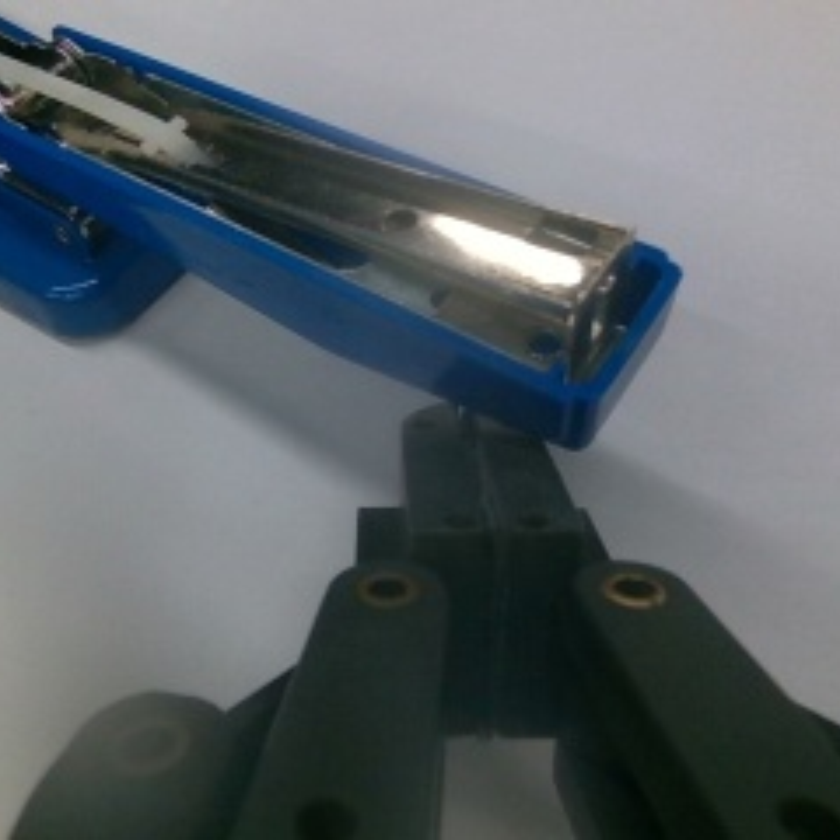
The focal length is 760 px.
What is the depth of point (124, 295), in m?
0.131
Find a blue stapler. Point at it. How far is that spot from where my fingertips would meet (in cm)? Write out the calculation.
Where the fingertips would meet: at (454, 463), depth ~ 11.2 cm
Blue stapler: at (68, 169), depth ~ 11.5 cm
Ahead = object depth - fingertip depth = 11.5 - 11.2 = 0.3 cm
Right of the fingertips ~ -5.8 cm
Down from the fingertips ~ -4.4 cm
Total distance = sqrt(ahead**2 + right**2 + down**2) = sqrt(0.3**2 + (-5.8)**2 + (-4.4)**2) = 7.3 cm
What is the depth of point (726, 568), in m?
0.108
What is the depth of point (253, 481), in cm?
11.8
